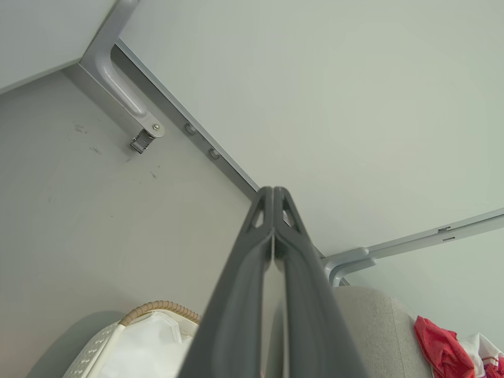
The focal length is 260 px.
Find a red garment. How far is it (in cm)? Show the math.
Location: (445, 355)
Endpoints: (425, 357), (457, 341)
Apparent span = √((457 − 425)² + (357 − 341)²) = 36 px
Actual span ≈ 7.4 cm
Depth = focal length × actual span / apparent span = 260 × 7.4 / 36 = 53.4 cm
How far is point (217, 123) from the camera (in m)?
0.691
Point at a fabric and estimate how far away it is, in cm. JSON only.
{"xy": [378, 318], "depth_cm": 57.4}
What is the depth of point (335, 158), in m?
0.693
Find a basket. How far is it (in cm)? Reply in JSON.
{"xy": [91, 358], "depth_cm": 28.5}
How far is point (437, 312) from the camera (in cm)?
107.3
